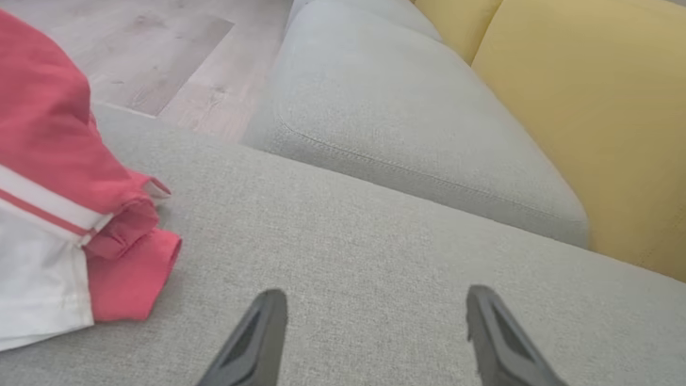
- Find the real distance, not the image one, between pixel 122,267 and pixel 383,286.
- About 0.166 metres.
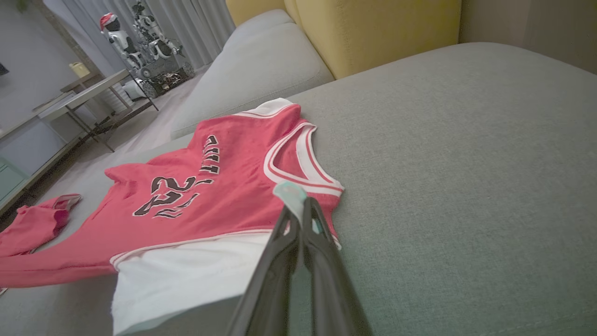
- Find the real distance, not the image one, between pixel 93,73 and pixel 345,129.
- About 3.396 metres.
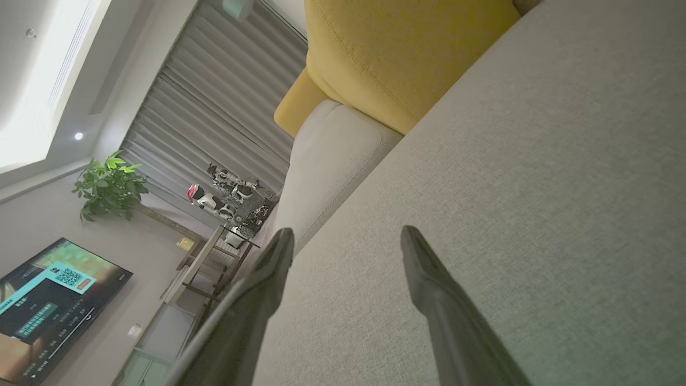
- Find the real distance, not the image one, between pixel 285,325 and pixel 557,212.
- About 0.332 metres.
